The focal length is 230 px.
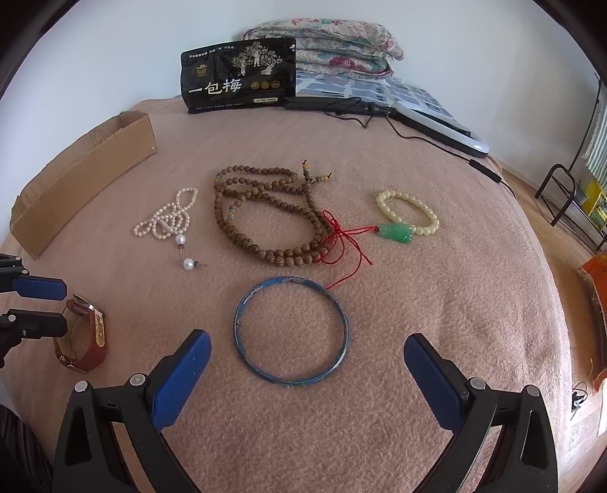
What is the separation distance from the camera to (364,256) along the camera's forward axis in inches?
6.37

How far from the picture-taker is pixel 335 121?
348 millimetres

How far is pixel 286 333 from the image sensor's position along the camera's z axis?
5.35 inches

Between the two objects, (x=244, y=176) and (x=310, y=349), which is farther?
(x=244, y=176)

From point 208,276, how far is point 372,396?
133 millimetres

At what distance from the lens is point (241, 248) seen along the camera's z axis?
17.0cm

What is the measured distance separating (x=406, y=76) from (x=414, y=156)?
1.360 metres

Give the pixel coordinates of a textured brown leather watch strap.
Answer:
(89, 349)

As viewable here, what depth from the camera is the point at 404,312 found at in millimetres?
147

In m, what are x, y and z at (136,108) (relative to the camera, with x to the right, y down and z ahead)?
(-0.499, -0.460, 0.436)

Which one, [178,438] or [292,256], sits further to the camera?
[292,256]

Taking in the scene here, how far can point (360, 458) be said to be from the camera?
0.303 ft

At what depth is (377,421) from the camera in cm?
10.6

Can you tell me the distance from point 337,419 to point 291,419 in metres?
0.025

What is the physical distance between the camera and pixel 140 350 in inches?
4.63

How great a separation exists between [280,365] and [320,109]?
1.425 ft

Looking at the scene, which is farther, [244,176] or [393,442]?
[244,176]

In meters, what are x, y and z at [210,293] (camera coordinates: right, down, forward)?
(-0.064, 0.020, 0.148)
